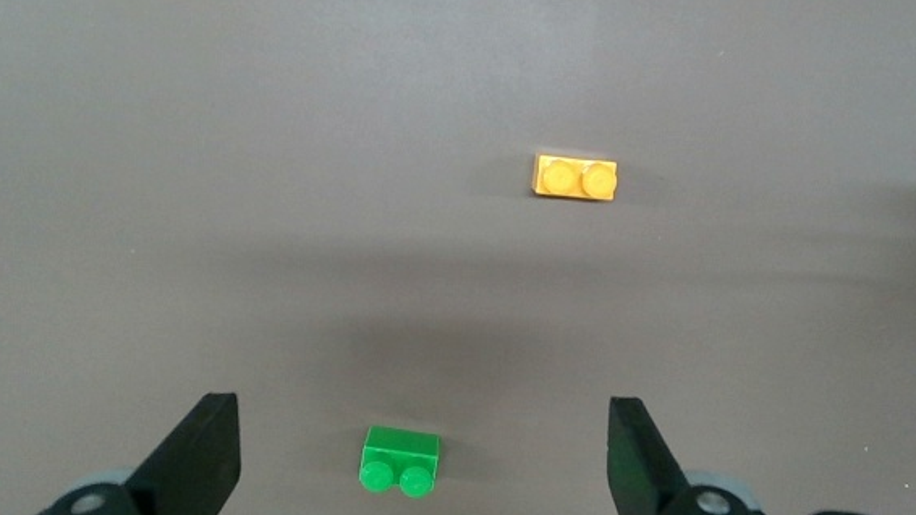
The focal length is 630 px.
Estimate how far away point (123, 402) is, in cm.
54.7
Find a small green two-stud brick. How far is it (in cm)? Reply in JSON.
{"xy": [398, 457], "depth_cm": 51.5}
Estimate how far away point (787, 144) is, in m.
0.543
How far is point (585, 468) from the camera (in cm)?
56.2
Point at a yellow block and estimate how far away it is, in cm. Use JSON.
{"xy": [560, 175], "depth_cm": 49.5}
